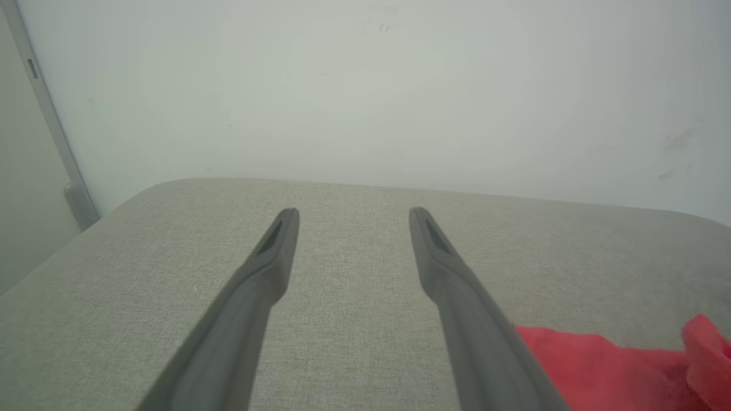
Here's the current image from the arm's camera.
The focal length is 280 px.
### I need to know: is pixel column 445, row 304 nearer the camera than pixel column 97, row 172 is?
Yes.

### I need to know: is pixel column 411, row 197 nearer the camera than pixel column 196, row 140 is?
Yes.

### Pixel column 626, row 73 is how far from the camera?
Around 0.551 meters.

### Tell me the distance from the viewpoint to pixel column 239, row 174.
Around 0.669 meters.

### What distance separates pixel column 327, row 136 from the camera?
Around 0.618 meters.

